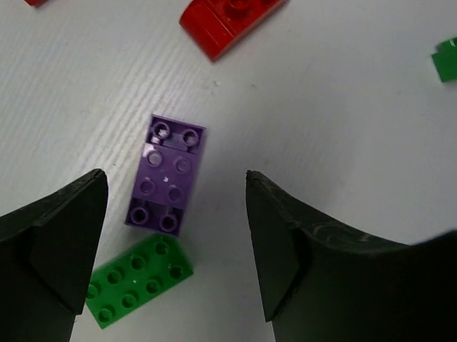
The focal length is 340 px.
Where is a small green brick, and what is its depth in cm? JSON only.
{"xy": [155, 265], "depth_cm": 19.4}
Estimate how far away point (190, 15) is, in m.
0.189
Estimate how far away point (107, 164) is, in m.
0.204
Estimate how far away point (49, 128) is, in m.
0.204
